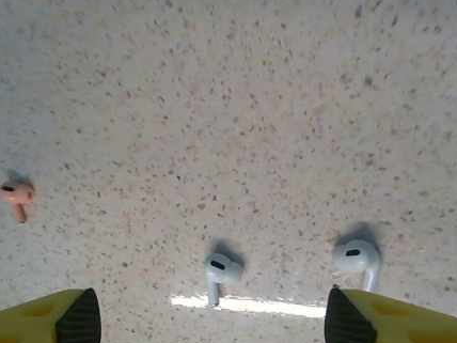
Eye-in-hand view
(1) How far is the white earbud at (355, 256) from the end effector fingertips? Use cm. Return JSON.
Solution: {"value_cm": 12.3}
